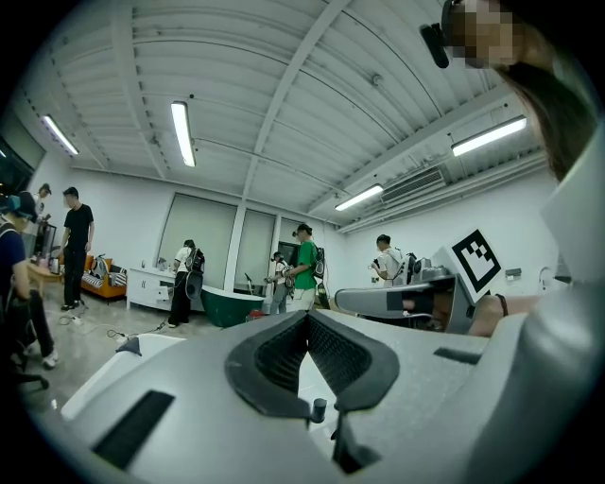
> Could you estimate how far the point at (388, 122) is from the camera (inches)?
Depth: 54.2in.
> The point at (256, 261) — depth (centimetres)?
338.7cm or so.
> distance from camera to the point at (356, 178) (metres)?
It's 2.395m away.
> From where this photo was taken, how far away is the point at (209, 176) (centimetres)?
Looks like 268.0cm.
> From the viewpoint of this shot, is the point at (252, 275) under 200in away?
Yep
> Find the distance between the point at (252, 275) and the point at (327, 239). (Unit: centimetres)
roughly 243.2cm
